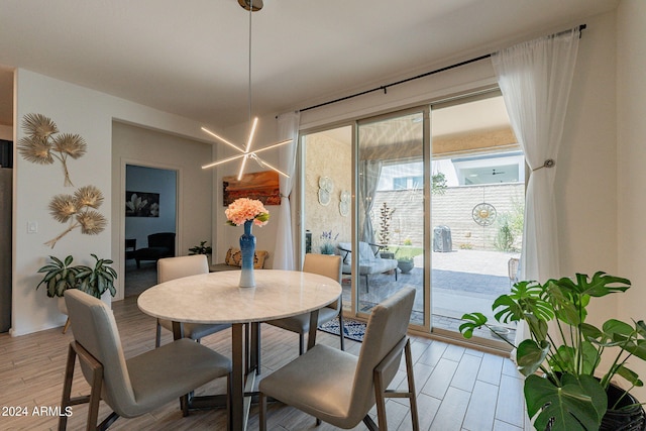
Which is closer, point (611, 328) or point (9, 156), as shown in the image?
point (611, 328)

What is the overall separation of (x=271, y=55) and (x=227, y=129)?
7.85 feet

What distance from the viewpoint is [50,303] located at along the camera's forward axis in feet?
10.1

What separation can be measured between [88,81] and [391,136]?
3.49 metres

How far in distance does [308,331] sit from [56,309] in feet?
10.1

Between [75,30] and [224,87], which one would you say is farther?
[224,87]

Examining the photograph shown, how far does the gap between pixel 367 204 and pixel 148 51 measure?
8.75 feet

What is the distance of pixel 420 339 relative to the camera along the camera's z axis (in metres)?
2.76

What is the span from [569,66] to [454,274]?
3165 mm

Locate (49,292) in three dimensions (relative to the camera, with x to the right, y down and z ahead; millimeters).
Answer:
(-2815, 791, 2850)

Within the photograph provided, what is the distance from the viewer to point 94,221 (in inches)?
131

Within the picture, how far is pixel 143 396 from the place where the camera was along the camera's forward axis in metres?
1.17

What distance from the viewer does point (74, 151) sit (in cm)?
318

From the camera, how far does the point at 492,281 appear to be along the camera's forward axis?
4199mm

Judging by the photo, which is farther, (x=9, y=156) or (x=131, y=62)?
(x=9, y=156)

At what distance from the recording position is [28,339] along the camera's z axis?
2.74m

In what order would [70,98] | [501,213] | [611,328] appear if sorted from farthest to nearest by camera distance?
[501,213]
[70,98]
[611,328]

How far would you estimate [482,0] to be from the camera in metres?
1.94

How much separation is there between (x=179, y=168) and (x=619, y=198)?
5.45 m

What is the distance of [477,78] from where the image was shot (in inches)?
99.8

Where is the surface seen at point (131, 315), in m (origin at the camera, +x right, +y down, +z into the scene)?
(-2.38, 1.24, 3.44)

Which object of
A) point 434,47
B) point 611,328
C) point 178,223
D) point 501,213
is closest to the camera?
point 611,328

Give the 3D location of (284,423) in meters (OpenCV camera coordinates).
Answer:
(-0.23, 1.23, 1.63)
